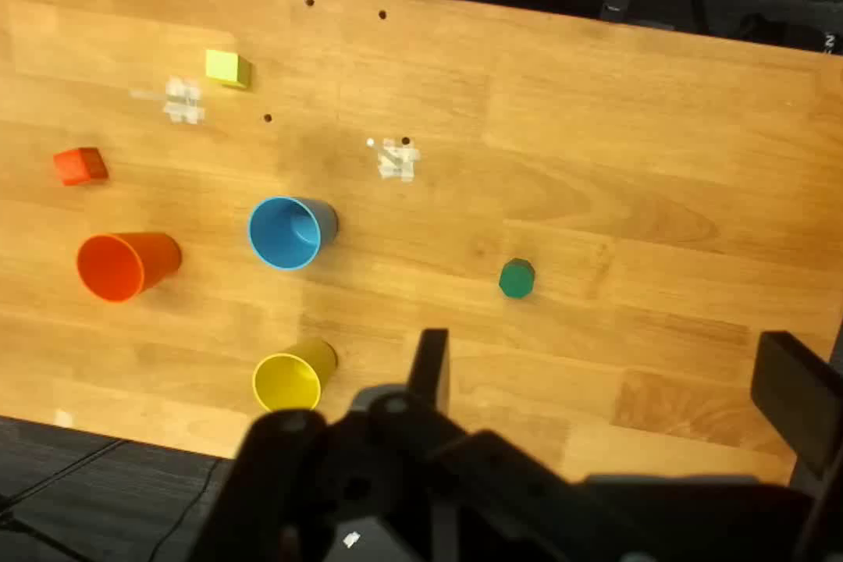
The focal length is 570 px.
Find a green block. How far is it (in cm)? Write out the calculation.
Location: (516, 279)
Opposite edges: (514, 299), (520, 258)
Apparent size = sqrt((520 - 514)**2 + (299 - 258)**2) = 41 px
Actual size ~ 4.6 cm
Depth = focal length * actual size / apparent size = 570 * 4.6 / 41 = 64.0 cm
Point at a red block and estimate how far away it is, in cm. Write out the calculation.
Location: (79, 165)
Opposite edges: (78, 147), (83, 185)
Apparent size = sqrt((83 - 78)**2 + (185 - 147)**2) = 38 px
Actual size ~ 4.2 cm
Depth = focal length * actual size / apparent size = 570 * 4.2 / 38 = 63.0 cm
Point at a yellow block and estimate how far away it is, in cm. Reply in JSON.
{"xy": [226, 69], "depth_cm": 60.9}
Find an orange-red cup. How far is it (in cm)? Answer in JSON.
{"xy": [122, 264], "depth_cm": 67.3}
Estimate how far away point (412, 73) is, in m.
0.624
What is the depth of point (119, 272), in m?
0.667
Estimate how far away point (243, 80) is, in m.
0.624
